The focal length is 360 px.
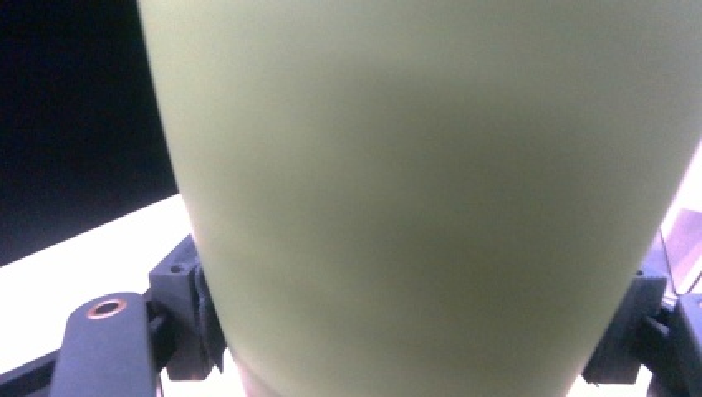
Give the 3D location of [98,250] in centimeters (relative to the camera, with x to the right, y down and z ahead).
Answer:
(-25.6, 5.3, 36.4)

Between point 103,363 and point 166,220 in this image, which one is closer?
point 103,363

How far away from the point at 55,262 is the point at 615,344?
0.436m

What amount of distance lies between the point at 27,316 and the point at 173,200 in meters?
0.194

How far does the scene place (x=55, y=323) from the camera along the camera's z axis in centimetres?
28.3

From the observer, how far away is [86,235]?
38.4 cm

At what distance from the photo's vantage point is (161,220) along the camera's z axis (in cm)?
41.4

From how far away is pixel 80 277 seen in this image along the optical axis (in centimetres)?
32.9

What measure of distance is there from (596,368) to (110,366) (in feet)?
0.288

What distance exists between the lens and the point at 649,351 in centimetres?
6.7

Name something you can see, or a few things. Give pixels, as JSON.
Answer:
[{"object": "bottle", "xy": [413, 191]}]

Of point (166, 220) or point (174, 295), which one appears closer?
point (174, 295)

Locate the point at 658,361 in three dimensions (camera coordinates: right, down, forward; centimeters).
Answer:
(5.7, 3.0, 6.6)

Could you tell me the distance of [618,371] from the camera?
7.1cm

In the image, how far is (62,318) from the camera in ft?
0.943

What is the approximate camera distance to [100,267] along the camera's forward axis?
0.341 meters

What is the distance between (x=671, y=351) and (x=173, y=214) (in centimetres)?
45.4
